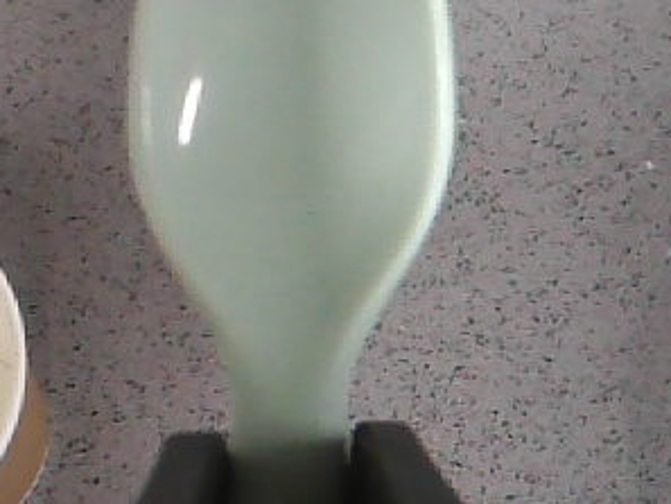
The surface at (337, 263) lies at roughly 12 cm from the camera.
Between the surface at (258, 421) and the surface at (640, 428), the greater distance from the camera belongs to the surface at (640, 428).
The range from the camera to the surface at (493, 236) is 39 cm.
From the camera's viewpoint, the closer of the surface at (238, 195) and the surface at (46, 200) is the surface at (238, 195).
The camera sees the surface at (134, 326) at a depth of 37 cm.
The straight-line distance between the surface at (337, 263) and the surface at (134, 326) is 26 cm.
